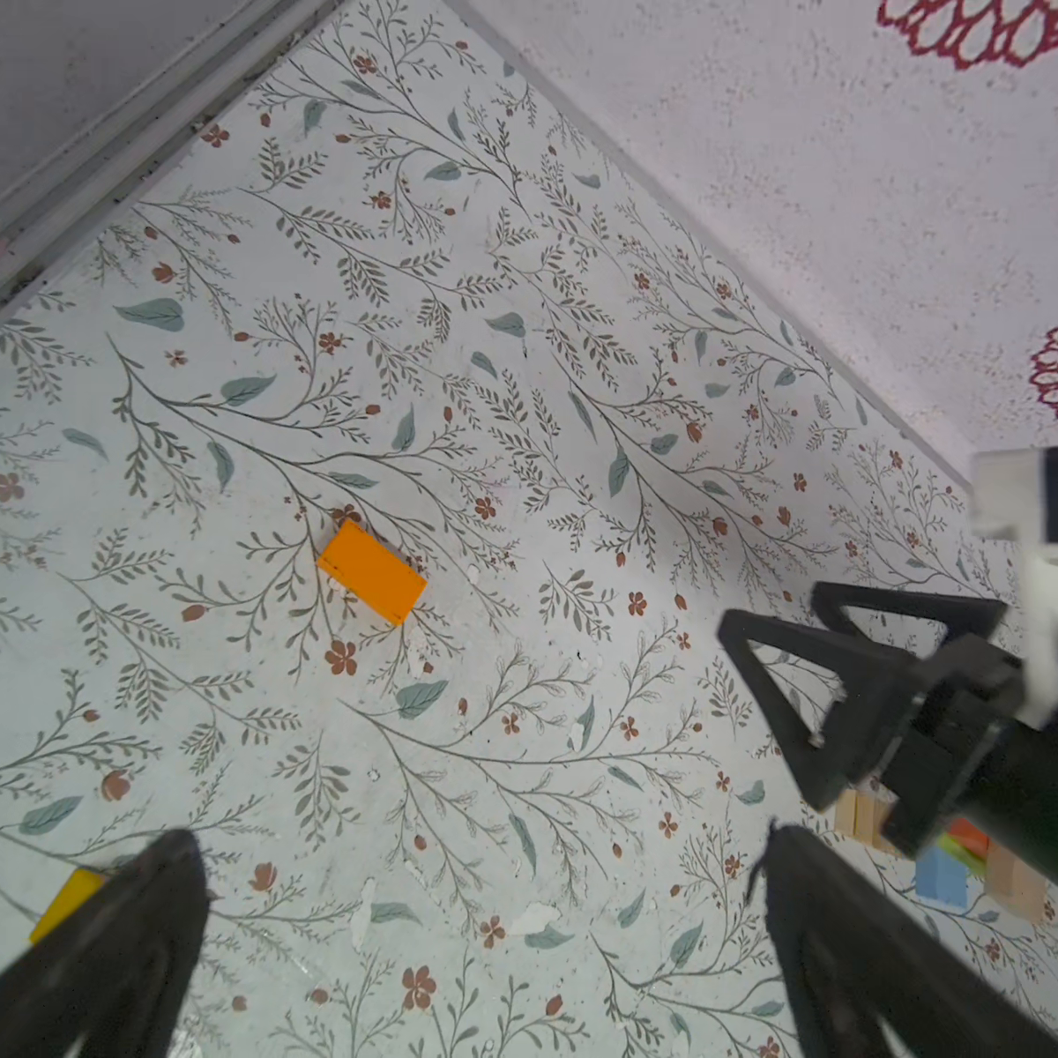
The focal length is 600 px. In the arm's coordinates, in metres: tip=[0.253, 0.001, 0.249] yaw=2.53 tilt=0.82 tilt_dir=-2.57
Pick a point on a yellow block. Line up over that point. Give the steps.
Yellow block: pixel (357, 560)
Where the gripper would land: (310, 756)
Offset right in the image ~ 0.016 m
Offset up in the image ~ 0.098 m
Image right, in the arm's axes = (cos(yaw), sin(yaw)) = (cos(2.53), sin(2.53)) = (-0.819, 0.574)
Image up, in the arm's axes = (-sin(yaw), cos(yaw)) = (-0.574, -0.819)
Move = offset right * image right + offset up * image up = 0.016 * (-0.819, 0.574) + 0.098 * (-0.574, -0.819) = (-0.069, -0.071) m
Goal = tip + move = (0.253, 0.001) + (-0.069, -0.071) = (0.184, -0.070) m
Length of the move = sqrt((-0.069)**2 + (-0.071)**2) = 0.099 m
Lined up already (within 0.02 m)? 0.099 >= 0.02, so no
